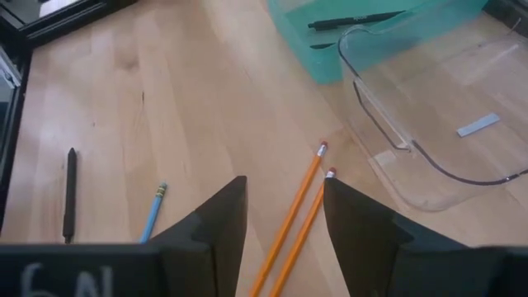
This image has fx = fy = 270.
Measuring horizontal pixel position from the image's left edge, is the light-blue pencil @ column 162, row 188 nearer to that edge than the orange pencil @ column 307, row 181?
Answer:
Yes.
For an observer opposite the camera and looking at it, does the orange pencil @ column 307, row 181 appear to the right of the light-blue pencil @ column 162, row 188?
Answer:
No.
